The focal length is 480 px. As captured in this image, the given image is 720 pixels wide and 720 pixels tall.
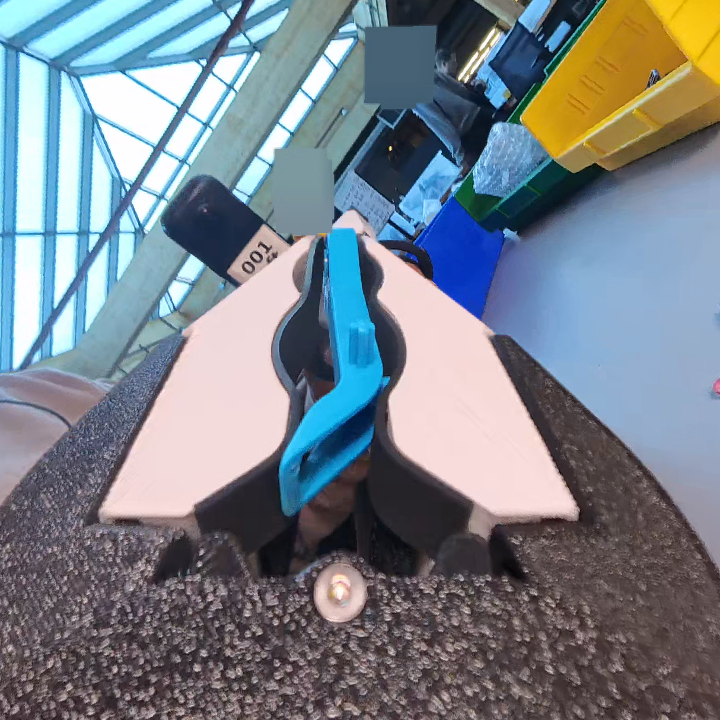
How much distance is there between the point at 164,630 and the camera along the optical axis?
0.174 ft

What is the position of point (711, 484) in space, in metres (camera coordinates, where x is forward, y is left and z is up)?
(0.163, -0.111, -0.037)

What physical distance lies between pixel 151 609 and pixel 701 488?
0.17 meters

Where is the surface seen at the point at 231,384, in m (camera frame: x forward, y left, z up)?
(0.083, 0.022, -0.003)

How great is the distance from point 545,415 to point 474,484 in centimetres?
1.9

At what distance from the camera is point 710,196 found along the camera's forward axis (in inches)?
10.33

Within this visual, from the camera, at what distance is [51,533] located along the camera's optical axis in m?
0.06

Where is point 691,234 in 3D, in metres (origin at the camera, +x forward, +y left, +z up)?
(0.258, -0.181, 0.071)

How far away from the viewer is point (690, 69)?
0.840ft

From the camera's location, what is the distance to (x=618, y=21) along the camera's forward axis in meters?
0.42

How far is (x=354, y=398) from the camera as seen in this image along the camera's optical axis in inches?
3.18

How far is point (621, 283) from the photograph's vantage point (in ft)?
0.97

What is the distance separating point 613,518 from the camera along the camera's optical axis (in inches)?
2.69

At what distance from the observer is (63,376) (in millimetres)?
377
